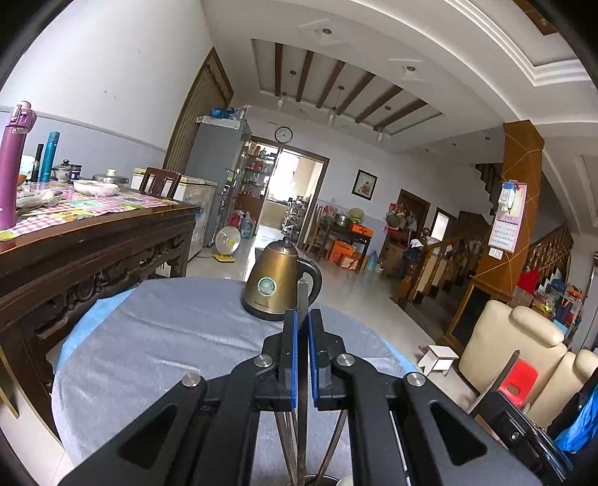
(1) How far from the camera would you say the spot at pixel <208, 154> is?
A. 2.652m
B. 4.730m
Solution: A
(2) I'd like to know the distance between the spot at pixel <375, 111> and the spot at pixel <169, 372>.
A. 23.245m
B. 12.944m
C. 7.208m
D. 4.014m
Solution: D
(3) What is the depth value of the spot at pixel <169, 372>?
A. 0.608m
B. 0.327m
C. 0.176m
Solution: B
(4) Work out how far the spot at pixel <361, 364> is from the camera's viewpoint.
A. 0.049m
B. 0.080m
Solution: B
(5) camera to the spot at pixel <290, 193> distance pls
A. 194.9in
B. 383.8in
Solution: A
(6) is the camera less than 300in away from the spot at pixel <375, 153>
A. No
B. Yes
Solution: B
